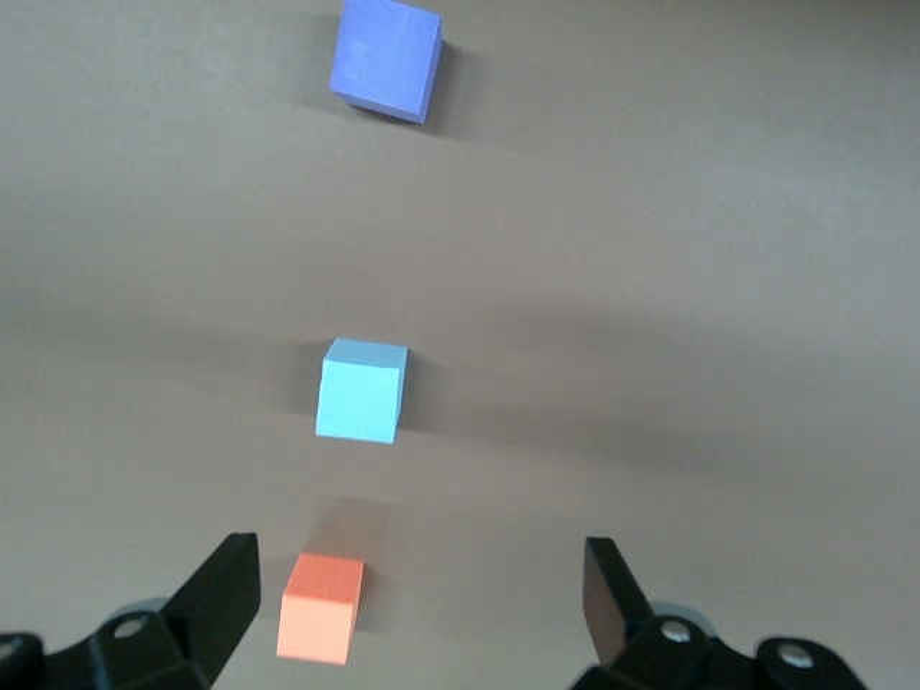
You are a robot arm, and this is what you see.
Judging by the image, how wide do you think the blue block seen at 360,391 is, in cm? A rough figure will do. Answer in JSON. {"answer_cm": 6}
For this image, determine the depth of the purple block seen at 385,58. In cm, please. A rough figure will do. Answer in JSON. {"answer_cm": 35}
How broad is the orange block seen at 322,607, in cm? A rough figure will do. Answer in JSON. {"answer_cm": 7}
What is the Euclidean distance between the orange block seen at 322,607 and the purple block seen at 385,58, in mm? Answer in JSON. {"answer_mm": 427}
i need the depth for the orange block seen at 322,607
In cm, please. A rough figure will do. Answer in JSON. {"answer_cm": 47}
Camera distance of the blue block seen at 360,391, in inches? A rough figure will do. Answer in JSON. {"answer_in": 16}
